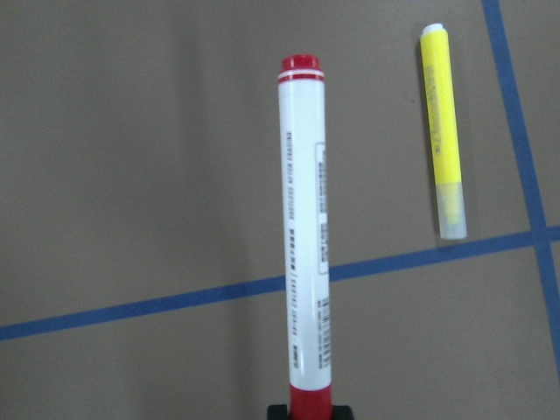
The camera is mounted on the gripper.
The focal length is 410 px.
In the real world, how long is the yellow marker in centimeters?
It comes to about 12.9 cm.
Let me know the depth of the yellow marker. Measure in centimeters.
I'd estimate 24.0 cm.
